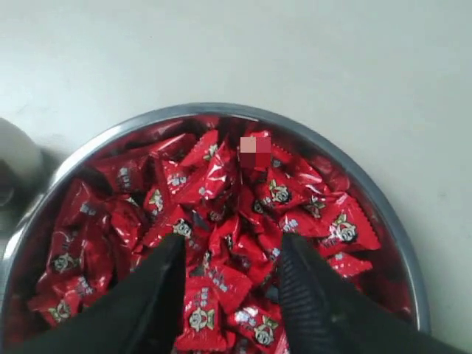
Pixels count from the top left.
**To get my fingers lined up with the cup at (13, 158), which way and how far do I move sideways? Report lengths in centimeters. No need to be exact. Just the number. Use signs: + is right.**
-13

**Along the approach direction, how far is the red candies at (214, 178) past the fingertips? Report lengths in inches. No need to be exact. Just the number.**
4

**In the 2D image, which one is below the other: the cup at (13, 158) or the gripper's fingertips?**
the gripper's fingertips

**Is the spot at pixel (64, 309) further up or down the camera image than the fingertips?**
down

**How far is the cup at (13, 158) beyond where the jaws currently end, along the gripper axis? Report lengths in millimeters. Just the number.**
99

